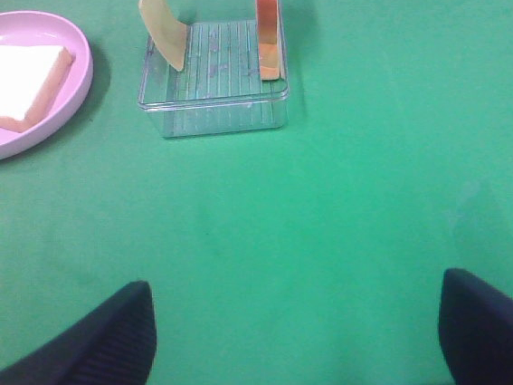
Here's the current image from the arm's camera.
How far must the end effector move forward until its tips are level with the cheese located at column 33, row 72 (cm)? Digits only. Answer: 37.3
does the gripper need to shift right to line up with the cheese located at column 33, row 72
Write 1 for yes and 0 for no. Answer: 0
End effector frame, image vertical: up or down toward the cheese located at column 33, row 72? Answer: up
